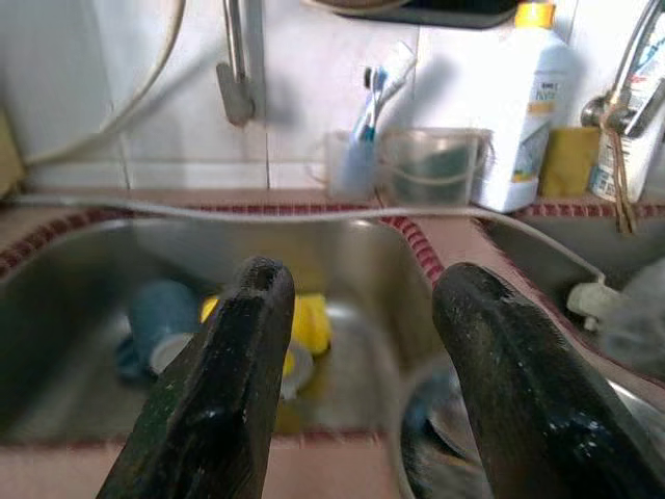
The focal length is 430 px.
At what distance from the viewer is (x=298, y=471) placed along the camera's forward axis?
19.5 centimetres

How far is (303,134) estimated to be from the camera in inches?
21.21

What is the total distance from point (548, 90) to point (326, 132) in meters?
0.258

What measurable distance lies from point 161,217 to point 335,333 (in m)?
0.250

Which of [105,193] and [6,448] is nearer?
[6,448]

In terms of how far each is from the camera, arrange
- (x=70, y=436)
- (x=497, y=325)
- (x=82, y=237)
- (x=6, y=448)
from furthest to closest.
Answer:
(x=82, y=237), (x=70, y=436), (x=6, y=448), (x=497, y=325)

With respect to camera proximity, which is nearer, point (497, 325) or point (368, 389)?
point (497, 325)

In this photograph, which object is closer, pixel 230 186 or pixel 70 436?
pixel 70 436

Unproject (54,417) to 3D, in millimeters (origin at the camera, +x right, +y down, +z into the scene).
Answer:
(-268, 163, 399)

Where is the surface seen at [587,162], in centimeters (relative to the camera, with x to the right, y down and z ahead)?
(33.5, -11.2, 54.9)

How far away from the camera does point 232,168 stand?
550 millimetres

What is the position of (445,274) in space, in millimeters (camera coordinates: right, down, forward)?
(27, 7, 103)

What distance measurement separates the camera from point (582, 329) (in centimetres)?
54.2

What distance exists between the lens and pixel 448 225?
0.469 metres

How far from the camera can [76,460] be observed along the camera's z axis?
7.79 inches

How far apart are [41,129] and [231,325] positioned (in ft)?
1.889

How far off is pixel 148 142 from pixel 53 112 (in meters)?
0.110

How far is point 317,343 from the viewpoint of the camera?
46.8cm

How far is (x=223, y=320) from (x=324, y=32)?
49.3 centimetres

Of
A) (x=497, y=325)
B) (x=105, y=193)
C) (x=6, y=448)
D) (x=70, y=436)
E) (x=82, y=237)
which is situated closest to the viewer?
(x=497, y=325)

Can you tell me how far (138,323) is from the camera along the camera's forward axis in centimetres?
45.3

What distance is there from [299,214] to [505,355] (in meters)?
0.434

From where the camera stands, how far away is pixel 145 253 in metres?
0.497
